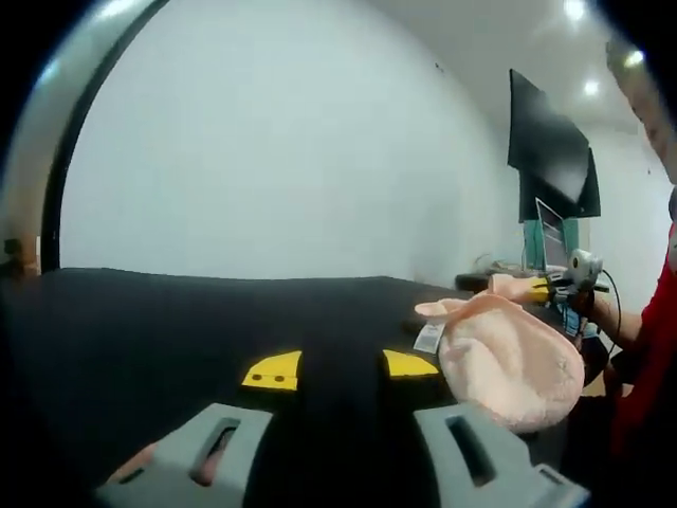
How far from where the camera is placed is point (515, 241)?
1.904 m

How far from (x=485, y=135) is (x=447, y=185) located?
3.345 feet

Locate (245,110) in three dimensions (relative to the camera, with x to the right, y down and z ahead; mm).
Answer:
(-295, -435, 524)

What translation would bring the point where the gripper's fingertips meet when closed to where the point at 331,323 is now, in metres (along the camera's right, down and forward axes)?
(-0.016, 0.051, 0.198)

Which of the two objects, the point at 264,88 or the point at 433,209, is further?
the point at 433,209

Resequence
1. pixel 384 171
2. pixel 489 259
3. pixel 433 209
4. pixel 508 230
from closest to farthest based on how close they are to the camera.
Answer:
pixel 384 171 → pixel 433 209 → pixel 489 259 → pixel 508 230

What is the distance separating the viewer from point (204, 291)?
38.4 centimetres

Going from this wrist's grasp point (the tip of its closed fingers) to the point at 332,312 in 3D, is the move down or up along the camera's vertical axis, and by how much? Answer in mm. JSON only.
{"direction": "down", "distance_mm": 47}

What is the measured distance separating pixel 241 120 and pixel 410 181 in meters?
0.763

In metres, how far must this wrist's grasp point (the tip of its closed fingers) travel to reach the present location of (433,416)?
0.076

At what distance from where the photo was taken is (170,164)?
16.86 inches

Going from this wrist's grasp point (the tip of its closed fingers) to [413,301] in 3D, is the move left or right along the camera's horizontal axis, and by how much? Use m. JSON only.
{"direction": "right", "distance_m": 0.164}

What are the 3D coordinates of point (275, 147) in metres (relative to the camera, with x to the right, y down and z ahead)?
(-0.208, -0.327, 0.603)

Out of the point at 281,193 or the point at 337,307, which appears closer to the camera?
the point at 337,307

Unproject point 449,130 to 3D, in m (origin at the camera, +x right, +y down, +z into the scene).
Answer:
(0.665, -0.789, 1.148)

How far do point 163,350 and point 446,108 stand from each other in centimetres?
167.1

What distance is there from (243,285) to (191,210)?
0.253m

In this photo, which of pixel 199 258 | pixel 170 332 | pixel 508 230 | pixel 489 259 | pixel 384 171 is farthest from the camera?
pixel 508 230

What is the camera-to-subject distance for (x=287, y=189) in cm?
64.9

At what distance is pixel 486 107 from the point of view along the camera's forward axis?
1.539m

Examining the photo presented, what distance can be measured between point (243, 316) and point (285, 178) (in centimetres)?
47.1

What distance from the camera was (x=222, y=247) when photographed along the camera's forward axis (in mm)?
556

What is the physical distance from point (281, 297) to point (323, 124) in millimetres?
600

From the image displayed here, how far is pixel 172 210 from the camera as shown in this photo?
17.93 inches

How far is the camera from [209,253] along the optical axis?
0.536 metres

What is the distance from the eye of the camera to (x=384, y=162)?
0.866 metres

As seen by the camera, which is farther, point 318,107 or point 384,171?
point 384,171
